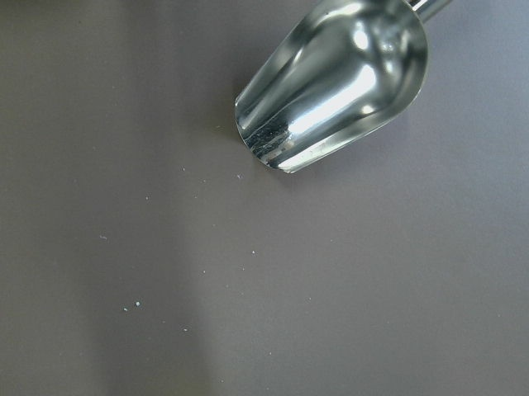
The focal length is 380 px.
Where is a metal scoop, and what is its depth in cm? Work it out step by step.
Location: (348, 69)
Opposite edges: (299, 24), (393, 118)
Size in pixels = √((393 − 299)² + (118 − 24)²) = 133 px
Physical size ≈ 9.5 cm
Distance from the camera = focal length × physical size / size in pixels = 380 × 9.5 / 133 = 27.1 cm
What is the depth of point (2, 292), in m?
0.304
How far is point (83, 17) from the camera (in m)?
0.294
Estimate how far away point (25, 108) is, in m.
0.296
